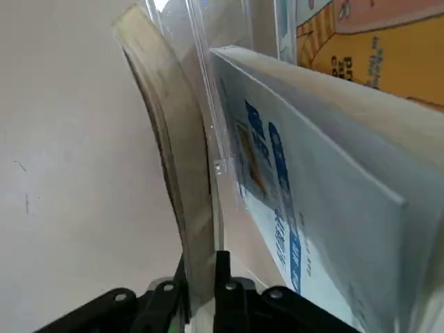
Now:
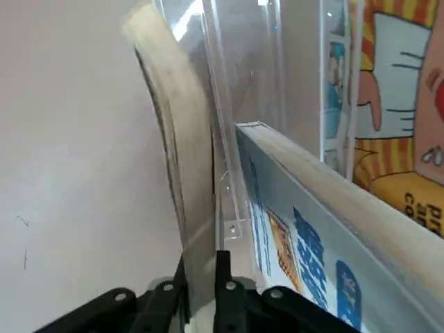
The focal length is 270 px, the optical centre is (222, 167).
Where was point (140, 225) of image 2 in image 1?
[131, 167]
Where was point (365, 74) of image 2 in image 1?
out of view
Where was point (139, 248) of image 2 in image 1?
[132, 190]
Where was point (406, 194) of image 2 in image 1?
[332, 58]
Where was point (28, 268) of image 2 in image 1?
[30, 212]
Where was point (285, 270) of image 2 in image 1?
[254, 177]
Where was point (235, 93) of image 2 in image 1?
[213, 28]
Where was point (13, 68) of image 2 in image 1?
out of view
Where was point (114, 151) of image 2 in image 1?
[100, 92]
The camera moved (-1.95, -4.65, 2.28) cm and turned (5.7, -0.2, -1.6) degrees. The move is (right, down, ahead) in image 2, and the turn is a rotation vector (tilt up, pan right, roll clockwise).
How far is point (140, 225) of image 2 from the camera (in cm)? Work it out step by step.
Same point in image 1: (131, 167)
Lens distortion: small
With the camera's turn undone = (131, 167) rotated by (-5.7, 0.2, 1.6) degrees = (131, 191)
Shift in y = 191 - 225 = -34 px
Pixels from centre = 191 - 167 = 24 px
Depth = (focal length · move down - pixels from centre · move ahead) / shift = (270 · (-4.65) - 24 · 2.28) / (-34) = (-1255.5 - 54.72) / (-34) = -1310.22 / (-34) = 38.5 cm
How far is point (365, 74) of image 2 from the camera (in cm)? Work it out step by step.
Same point in image 1: out of view, so can't triangulate
Estimated depth ≈ 11.2 cm
